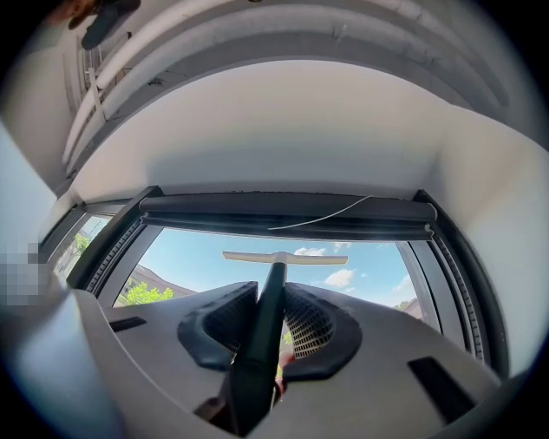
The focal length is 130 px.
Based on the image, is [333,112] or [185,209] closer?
[333,112]

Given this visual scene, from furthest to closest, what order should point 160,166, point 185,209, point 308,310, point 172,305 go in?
point 160,166 → point 185,209 → point 308,310 → point 172,305

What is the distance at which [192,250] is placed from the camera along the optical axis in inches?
11.65

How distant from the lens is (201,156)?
1.009 ft

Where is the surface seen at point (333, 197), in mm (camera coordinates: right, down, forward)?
(121, -45, 253)

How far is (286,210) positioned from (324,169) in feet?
0.507

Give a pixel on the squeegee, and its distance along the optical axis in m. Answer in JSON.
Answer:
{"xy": [265, 332], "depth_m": 0.071}

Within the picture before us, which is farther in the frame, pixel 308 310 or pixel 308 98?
pixel 308 98

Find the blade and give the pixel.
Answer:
(284, 256)

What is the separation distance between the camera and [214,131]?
0.262 m

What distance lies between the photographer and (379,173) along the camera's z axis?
0.280 m

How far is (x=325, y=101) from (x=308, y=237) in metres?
0.273

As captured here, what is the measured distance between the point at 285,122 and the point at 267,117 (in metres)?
0.040

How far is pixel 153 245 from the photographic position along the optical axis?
0.314 metres

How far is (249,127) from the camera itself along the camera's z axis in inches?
9.99

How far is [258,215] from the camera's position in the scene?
0.256 meters

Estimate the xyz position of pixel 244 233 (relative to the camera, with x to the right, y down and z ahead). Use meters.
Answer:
(-0.059, 0.028, 0.251)

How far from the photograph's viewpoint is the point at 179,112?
22.4 centimetres

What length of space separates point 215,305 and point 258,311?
1.60 inches
